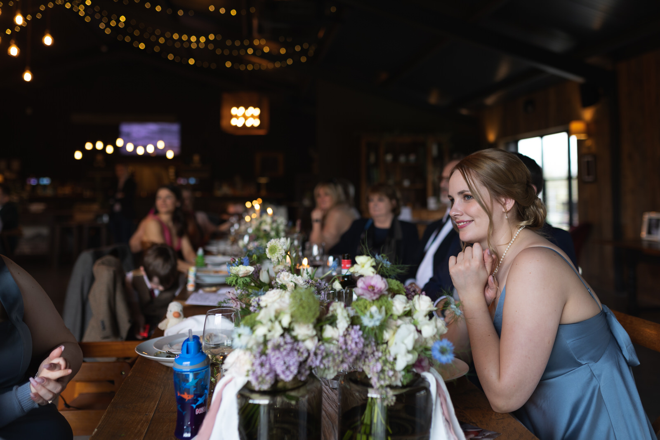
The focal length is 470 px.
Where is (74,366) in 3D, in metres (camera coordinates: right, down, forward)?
(-0.77, 0.44, 1.42)

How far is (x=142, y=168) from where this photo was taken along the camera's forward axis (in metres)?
14.8

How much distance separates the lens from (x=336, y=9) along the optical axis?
727 centimetres

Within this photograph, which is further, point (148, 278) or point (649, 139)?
point (649, 139)

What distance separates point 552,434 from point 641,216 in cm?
567

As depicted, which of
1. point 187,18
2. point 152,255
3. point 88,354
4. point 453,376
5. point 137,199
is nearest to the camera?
point 453,376

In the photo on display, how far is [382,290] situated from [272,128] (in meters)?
14.7

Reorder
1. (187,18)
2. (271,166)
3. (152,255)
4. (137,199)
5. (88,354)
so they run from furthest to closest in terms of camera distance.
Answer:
(271,166) → (137,199) → (187,18) → (152,255) → (88,354)

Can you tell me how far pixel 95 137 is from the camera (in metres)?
14.4

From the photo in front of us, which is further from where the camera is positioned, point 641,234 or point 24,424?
point 641,234

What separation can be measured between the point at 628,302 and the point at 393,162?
5.21 m

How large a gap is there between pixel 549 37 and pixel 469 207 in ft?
19.6

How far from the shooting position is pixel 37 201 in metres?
12.2

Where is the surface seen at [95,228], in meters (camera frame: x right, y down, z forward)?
(-4.93, 0.17, 9.88)

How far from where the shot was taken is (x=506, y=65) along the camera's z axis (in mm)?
7246

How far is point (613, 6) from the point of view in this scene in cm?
505

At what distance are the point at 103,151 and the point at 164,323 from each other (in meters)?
14.6

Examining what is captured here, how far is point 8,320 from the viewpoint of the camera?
1337 mm

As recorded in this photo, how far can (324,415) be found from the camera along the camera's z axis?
1.06 meters

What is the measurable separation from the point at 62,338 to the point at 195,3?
7.77m

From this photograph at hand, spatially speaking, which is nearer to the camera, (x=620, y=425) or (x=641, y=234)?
(x=620, y=425)

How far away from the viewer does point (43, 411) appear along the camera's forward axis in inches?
54.1

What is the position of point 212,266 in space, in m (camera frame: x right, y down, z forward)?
(-0.83, 0.33, 3.34)
